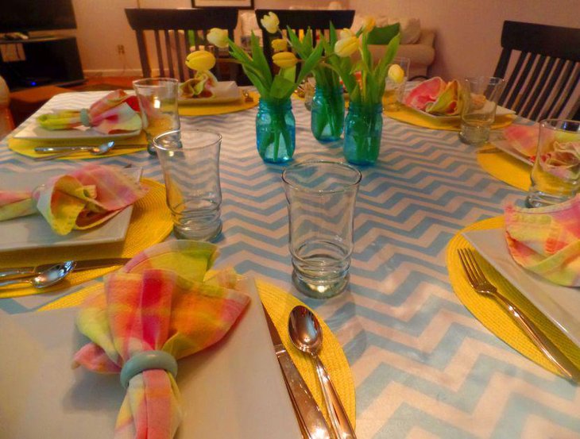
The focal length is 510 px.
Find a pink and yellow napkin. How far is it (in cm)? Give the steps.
Pixel: (99, 115)
Edge pixels: (38, 122), (138, 111)
Apparent size = sqrt((138 - 38)^2 + (122 - 111)^2) = 101 px
True size ≈ 20.0 cm
Depth = focal length * true size / apparent size = 510 * 20.0 / 101 = 101.0 cm
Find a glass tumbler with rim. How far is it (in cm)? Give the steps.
Pixel: (320, 224)
Edge pixels: (320, 160), (320, 297)
Apparent size = 297 - 160 = 137 px
True size ≈ 16.6 cm
Depth = focal length * true size / apparent size = 510 * 16.6 / 137 = 61.8 cm
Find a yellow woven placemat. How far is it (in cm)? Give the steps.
Pixel: (280, 320)
Edge pixels: (65, 296), (349, 367)
Apparent size = sqrt((349 - 65)^2 + (367 - 296)^2) = 293 px
True size ≈ 30.9 cm
Depth = focal length * true size / apparent size = 510 * 30.9 / 293 = 53.8 cm
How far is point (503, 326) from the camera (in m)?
0.567
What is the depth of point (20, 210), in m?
0.675
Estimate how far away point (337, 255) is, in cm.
63.3
